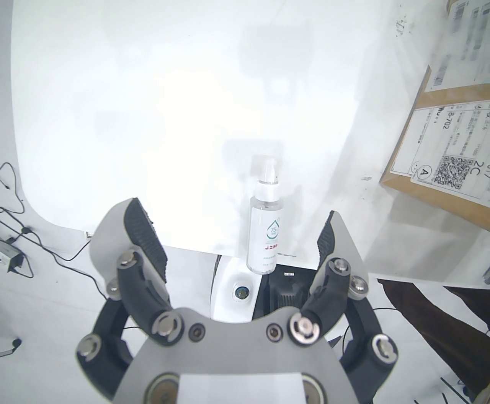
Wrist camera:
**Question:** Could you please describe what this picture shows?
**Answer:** A robot gripper with two open fingers faces a white surface where a clear bottle with a white top stands, with labelled cardboard packaging off to the right and cables on the left.

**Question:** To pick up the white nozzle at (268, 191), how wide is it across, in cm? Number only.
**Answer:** 2.0

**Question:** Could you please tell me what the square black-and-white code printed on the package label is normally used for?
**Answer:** It is normally scanned to read information stored in it.

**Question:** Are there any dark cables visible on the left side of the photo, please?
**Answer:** Yes, there are dark cables on the left side.

